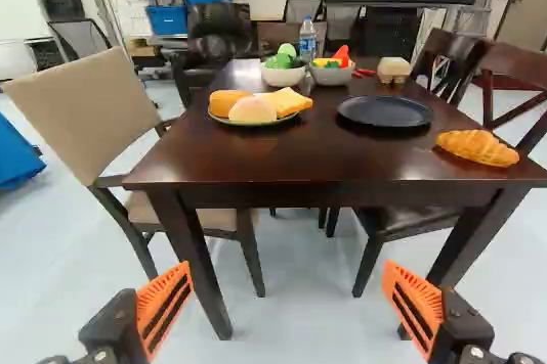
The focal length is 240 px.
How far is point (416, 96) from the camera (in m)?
0.801
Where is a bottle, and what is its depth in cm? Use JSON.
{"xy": [307, 39], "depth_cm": 89.6}
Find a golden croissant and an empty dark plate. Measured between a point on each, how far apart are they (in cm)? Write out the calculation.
Golden croissant: at (478, 148), depth ≈ 45.7 cm
Empty dark plate: at (384, 114), depth ≈ 67.4 cm
Offset in the image plane ≈ 18.4 cm
Depth offset = 67.4 - 45.7 = 21.7 cm
Straight-line distance = √(offset in the image plane² + depth offset²) = √(18.4² + 21.7²) = 28.5 cm
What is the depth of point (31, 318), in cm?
93.4
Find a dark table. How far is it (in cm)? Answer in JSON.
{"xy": [330, 168], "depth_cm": 46.4}
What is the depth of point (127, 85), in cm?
88.6
